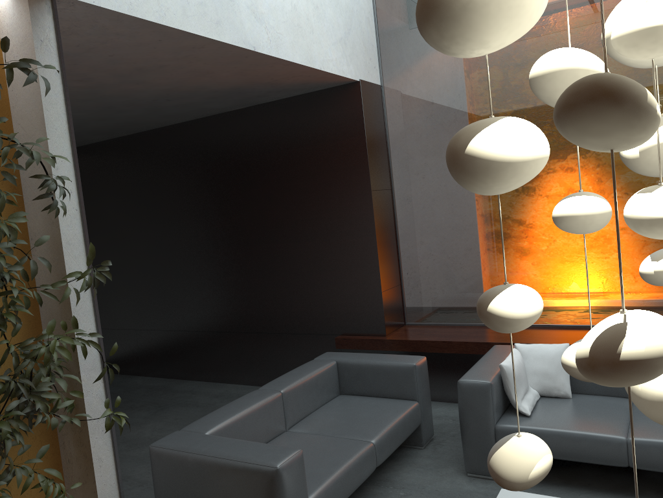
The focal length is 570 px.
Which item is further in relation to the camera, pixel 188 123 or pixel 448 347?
pixel 188 123

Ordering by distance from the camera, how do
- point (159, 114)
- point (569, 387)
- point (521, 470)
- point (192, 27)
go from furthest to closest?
point (159, 114), point (569, 387), point (192, 27), point (521, 470)

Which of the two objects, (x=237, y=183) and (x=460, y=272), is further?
(x=237, y=183)

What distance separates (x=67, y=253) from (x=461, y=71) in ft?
12.9

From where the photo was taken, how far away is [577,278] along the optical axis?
16.3 feet

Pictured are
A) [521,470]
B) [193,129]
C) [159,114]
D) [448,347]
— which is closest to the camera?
[521,470]

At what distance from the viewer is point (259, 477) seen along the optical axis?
2807 millimetres

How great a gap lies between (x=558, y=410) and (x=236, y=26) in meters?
3.30

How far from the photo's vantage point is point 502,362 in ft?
12.4

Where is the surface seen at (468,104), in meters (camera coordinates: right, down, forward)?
(1.26, -1.33, 5.29)

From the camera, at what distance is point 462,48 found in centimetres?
67

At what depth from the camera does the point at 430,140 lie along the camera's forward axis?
5.51m

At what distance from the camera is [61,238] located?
2.65 meters

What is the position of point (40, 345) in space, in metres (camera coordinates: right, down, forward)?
(-1.25, 0.41, 2.47)

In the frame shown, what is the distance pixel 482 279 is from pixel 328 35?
2605 mm

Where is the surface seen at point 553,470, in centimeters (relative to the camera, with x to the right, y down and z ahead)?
(146, 146, 378)

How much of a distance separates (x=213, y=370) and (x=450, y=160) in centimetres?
635

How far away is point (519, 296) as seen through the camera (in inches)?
26.9

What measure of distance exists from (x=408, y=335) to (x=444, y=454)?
141 centimetres

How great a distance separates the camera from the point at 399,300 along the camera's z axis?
18.9ft

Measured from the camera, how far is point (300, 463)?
291 cm

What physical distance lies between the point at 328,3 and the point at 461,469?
3831 mm
